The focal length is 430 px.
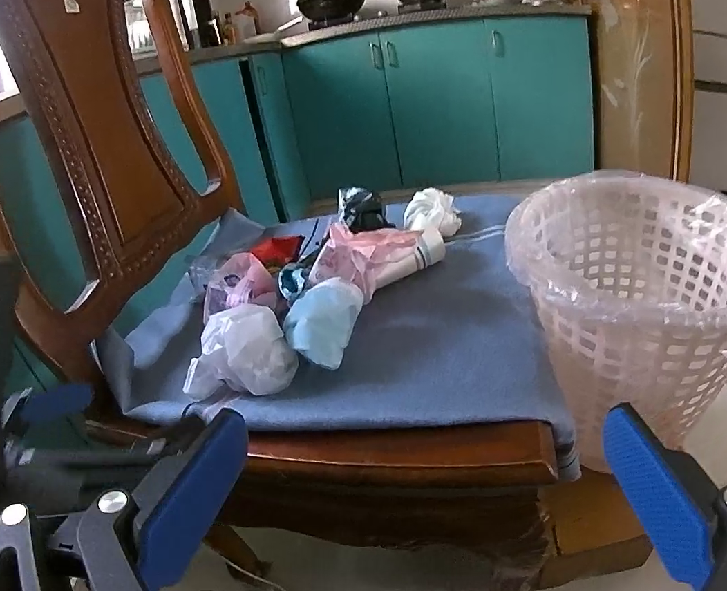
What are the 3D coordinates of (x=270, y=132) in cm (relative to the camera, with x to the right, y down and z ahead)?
(-35.9, -59.7, 147.8)

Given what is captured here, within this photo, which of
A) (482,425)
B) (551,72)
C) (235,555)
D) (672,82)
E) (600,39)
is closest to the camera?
(482,425)

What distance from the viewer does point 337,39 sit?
4.927 feet

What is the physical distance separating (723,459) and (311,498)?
725 millimetres

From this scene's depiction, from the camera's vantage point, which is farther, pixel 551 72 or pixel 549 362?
pixel 551 72

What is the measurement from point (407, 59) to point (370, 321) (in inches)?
58.38

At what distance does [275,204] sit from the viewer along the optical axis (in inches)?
62.05

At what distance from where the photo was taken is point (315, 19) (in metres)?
1.607

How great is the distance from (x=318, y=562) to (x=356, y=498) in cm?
43.3

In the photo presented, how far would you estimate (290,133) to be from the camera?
1.692 m

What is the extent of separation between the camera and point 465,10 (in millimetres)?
1339

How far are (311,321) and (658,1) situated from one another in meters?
1.165

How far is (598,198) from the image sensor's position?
42.4 centimetres

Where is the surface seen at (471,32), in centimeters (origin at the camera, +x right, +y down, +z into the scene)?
(38.5, -102.4, 139.0)

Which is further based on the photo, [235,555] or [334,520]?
[235,555]

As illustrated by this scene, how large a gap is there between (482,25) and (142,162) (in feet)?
4.766

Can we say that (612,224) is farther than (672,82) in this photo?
No

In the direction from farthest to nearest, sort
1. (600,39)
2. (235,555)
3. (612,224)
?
(600,39) → (235,555) → (612,224)

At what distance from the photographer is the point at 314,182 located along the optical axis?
187.0 cm

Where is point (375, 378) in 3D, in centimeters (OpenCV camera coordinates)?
(0.8, 6.1, 31.1)

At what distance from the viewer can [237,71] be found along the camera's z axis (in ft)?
4.156

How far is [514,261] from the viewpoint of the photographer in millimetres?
320

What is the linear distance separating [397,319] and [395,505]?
162 millimetres
